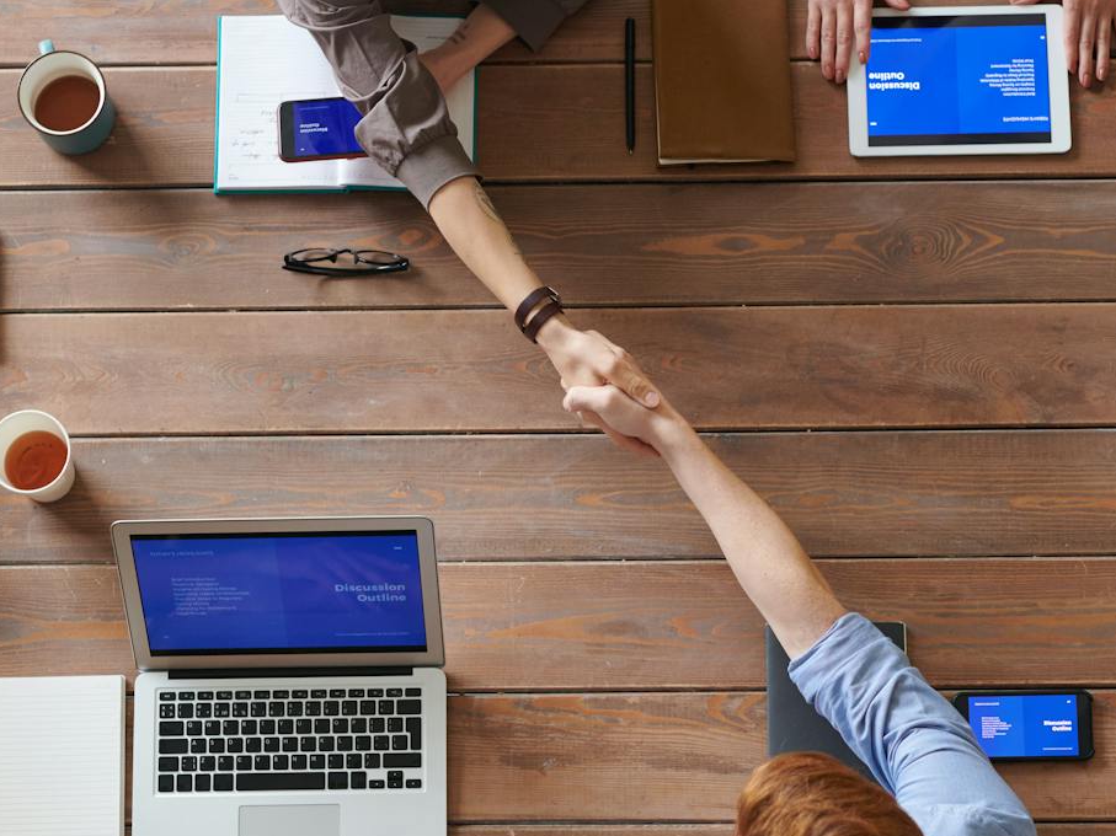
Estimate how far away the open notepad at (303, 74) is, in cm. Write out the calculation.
Opposite edges: (217, 99), (476, 99)
Actual size ≈ 33.3 cm
Size in pixels = 476 − 217 = 259 px
Focal length ≈ 1530 px
Distance = focal length × actual size / size in pixels = 1530 × 33.3 / 259 = 196.7 cm
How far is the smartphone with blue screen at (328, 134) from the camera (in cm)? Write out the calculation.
Opposite edges: (279, 153), (367, 154)
Actual size ≈ 11.2 cm
Size in pixels = √((367 − 279)² + (154 − 153)²) = 88 px
Distance = focal length × actual size / size in pixels = 1530 × 11.2 / 88 = 194.7 cm
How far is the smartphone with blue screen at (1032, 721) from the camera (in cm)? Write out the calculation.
Opposite edges: (953, 701), (1091, 700)
Actual size ≈ 16.2 cm
Size in pixels = √((1091 − 953)² + (701 − 700)²) = 138 px
Distance = focal length × actual size / size in pixels = 1530 × 16.2 / 138 = 179.6 cm
